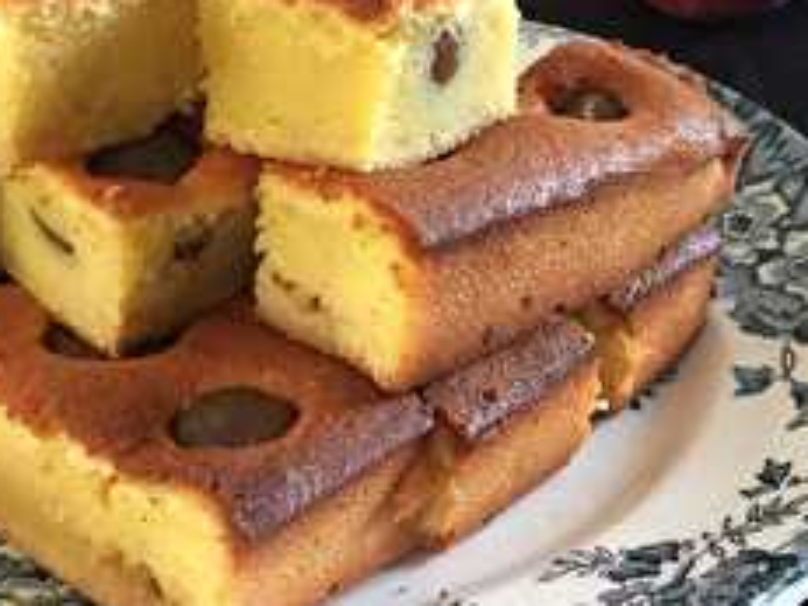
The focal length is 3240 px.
- So how far away from us is the spot at pixel (477, 68) in this picture? [inches] Round it. Leave out the unit.
= 21
- Check: the cake corner piece seen at (36, 19) nearer than 9.6 in to camera?
= no
- The square slice of cake seen at (498, 218) closer than 12 in to the lens?
= no
- Depth estimate for the spot at pixel (183, 415), please. [inches] Round it. Leave out the unit.
= 20
- How far from the camera would you say the spot at pixel (29, 89) is? [inches] Round it. Leave out the unit.
= 20
